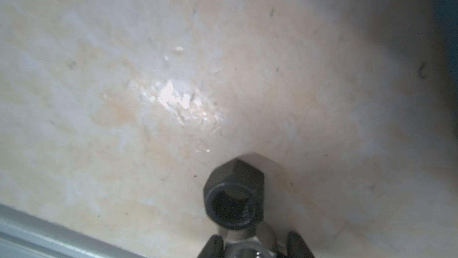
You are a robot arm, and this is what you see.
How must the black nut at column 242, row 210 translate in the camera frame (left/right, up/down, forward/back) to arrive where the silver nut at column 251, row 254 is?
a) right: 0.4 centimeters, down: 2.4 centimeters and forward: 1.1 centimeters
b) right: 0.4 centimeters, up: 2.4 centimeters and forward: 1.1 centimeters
a
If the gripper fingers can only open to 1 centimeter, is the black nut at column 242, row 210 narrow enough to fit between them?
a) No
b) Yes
a
